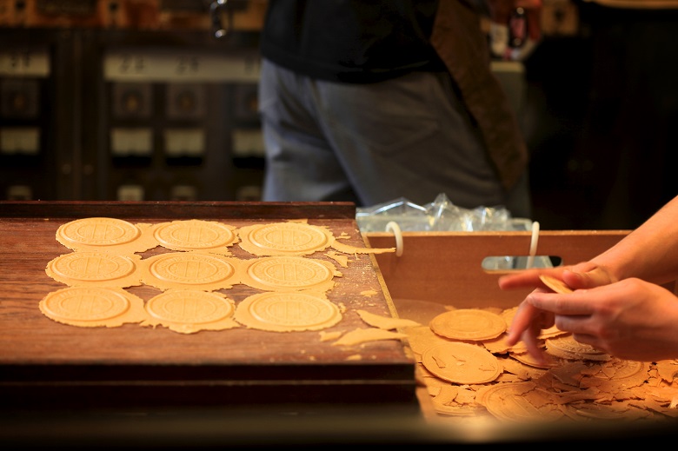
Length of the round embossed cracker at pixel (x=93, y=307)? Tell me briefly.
Roughly 0.11 m at its longest.

